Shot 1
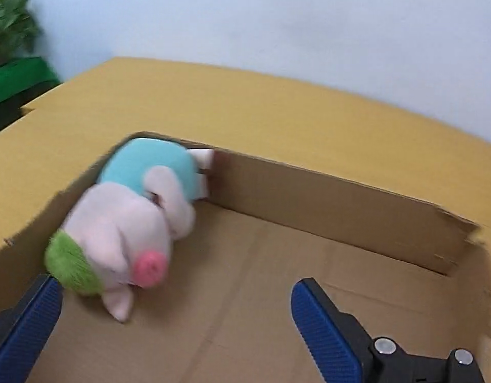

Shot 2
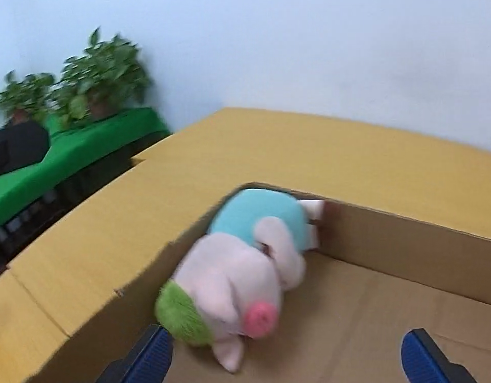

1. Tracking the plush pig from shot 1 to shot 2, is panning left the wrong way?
yes
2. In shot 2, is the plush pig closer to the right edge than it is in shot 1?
yes
